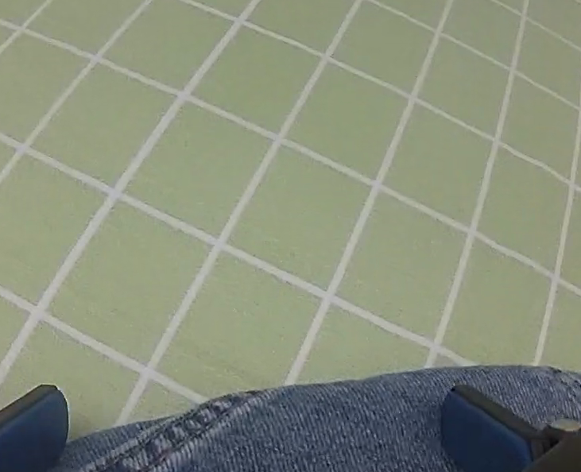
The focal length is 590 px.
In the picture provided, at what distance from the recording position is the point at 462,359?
190 mm

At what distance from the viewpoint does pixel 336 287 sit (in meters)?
0.192

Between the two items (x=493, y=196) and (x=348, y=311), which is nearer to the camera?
(x=348, y=311)

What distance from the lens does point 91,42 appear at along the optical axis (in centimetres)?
21.9

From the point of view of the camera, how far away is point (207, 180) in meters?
0.200

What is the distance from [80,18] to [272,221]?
0.391ft

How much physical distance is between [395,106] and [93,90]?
11.7 centimetres

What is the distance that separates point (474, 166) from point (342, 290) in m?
0.080

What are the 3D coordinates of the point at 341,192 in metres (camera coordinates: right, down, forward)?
(0.018, -0.015, 0.208)

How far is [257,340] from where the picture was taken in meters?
0.179

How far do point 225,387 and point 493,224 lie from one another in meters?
0.117

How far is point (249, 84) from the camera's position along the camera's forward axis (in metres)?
0.222

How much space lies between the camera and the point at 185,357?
6.78 inches

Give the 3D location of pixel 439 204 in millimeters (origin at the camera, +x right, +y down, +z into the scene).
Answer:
(55, -12, 215)

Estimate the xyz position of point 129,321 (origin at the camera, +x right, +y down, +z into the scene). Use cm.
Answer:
(-4.8, 2.6, 17.4)

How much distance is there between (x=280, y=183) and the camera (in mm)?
205

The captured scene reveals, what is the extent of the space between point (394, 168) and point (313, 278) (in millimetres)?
56

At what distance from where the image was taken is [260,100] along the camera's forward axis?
0.721 feet

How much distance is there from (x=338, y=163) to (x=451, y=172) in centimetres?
4.6

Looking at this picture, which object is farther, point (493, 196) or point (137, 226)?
point (493, 196)
